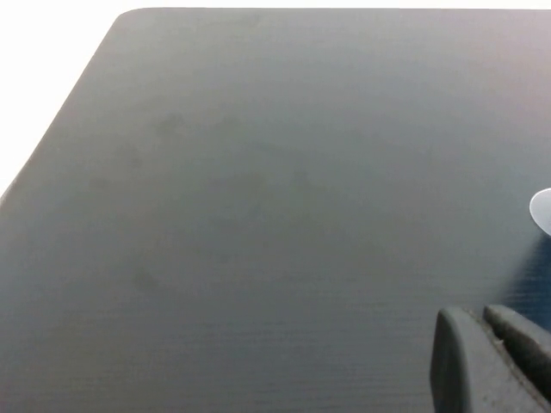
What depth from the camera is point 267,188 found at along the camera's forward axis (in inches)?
12.68

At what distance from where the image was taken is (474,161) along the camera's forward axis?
13.69 inches

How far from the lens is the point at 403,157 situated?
0.350 meters

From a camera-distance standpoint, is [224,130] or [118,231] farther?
[224,130]

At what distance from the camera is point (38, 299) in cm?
25.1

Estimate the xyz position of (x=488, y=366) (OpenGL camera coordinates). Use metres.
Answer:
(0.035, -0.026, -0.088)

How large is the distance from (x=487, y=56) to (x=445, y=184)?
0.221 metres

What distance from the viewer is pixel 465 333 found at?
99 mm

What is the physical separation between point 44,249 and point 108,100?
6.67 inches

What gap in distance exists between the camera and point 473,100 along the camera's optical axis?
0.416m

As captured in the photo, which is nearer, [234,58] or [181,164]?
[181,164]

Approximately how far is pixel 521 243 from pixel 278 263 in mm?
133

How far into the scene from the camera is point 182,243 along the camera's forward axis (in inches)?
11.12

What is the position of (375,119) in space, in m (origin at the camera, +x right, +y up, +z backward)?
(0.073, 0.070, -0.392)

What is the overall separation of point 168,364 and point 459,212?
0.604 feet

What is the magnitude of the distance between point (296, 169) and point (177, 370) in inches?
6.32

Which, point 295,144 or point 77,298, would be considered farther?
point 295,144

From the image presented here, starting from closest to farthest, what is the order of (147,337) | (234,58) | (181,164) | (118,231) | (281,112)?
1. (147,337)
2. (118,231)
3. (181,164)
4. (281,112)
5. (234,58)

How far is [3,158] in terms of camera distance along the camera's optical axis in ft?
1.175

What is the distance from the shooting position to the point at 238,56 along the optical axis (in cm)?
48.0

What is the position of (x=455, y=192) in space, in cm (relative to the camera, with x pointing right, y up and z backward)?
(10.9, 1.2, -32.1)

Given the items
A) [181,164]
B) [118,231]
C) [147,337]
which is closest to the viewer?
[147,337]

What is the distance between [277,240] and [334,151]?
3.90 inches
